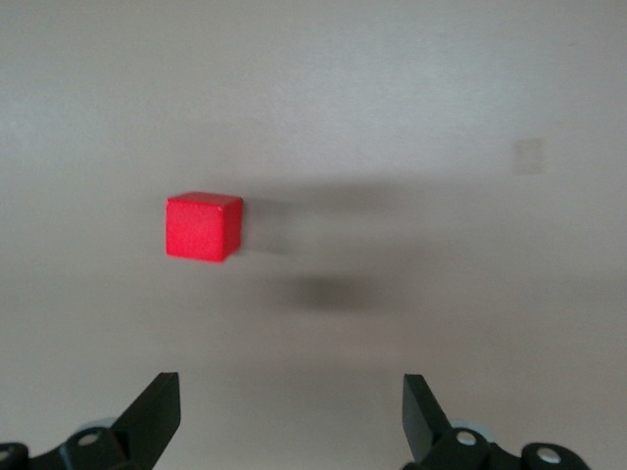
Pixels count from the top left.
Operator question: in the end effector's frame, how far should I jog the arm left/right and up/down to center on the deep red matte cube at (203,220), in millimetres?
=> Go 82 mm left and 64 mm up.
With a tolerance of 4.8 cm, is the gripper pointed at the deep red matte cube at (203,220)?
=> no
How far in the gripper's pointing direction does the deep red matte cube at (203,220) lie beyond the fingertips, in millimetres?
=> 151 mm in the pointing direction.
